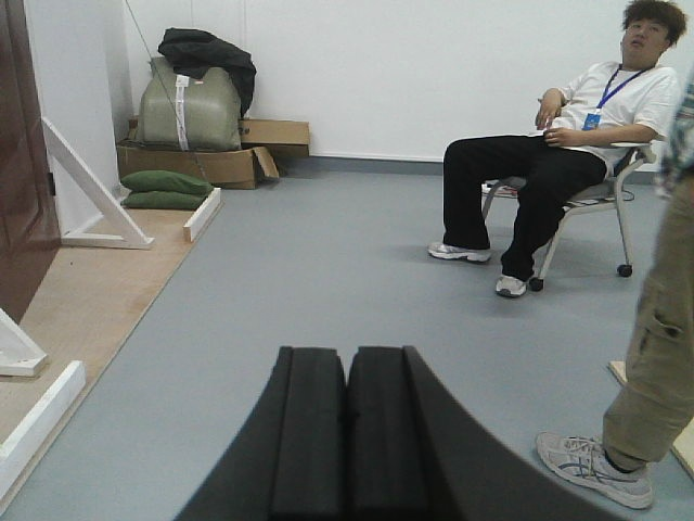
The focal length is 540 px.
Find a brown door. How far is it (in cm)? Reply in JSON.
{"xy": [22, 163], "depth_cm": 196.7}
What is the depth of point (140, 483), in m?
1.237
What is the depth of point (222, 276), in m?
2.258
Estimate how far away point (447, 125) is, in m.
3.829
